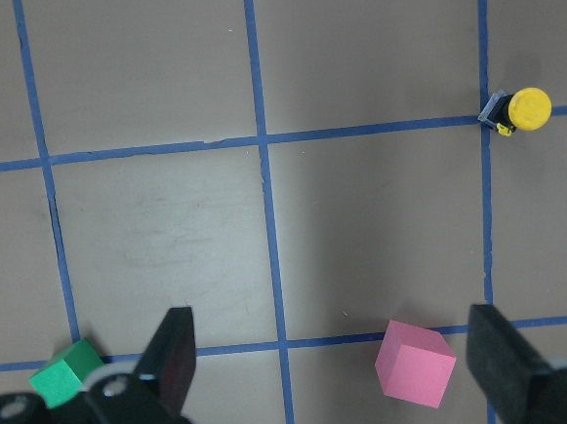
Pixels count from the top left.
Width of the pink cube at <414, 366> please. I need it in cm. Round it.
approx. 8 cm
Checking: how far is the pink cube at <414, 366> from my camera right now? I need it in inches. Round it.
approx. 18 in
